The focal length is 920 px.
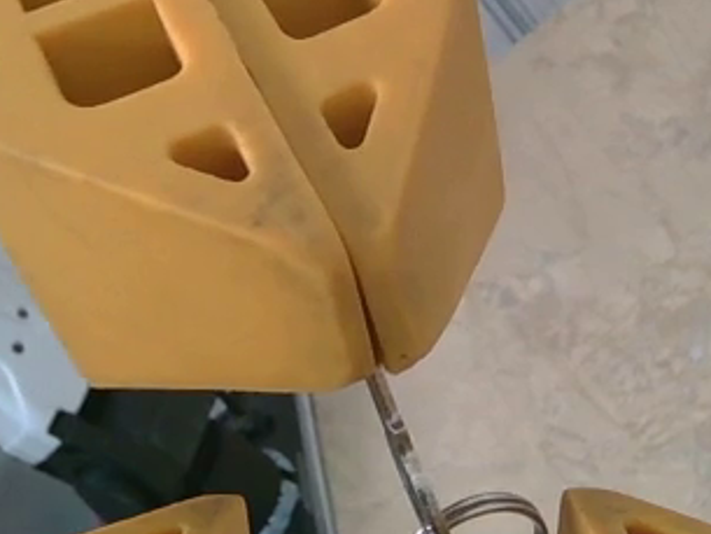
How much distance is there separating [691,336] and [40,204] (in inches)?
15.59

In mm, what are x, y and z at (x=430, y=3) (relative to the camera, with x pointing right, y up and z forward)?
(7, 23, 79)

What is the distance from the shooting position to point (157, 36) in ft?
0.269

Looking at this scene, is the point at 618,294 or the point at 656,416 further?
the point at 618,294

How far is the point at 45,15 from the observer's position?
0.079 m

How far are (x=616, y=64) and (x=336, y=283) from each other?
55.9 centimetres

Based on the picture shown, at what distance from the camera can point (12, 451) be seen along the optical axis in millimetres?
443

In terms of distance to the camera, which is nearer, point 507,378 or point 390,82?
point 390,82

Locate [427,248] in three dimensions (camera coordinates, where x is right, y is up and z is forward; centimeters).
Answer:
(0.6, 0.2, 7.7)

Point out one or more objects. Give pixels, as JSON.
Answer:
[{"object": "key", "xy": [390, 409]}]

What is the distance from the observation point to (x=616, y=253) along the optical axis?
488 millimetres

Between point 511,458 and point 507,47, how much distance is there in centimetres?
41.1

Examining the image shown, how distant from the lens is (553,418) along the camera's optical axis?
453 millimetres

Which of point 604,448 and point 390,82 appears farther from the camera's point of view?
point 604,448

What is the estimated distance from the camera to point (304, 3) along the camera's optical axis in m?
0.086

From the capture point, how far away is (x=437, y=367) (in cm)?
53.1

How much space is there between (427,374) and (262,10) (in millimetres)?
464

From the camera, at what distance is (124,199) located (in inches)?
2.80
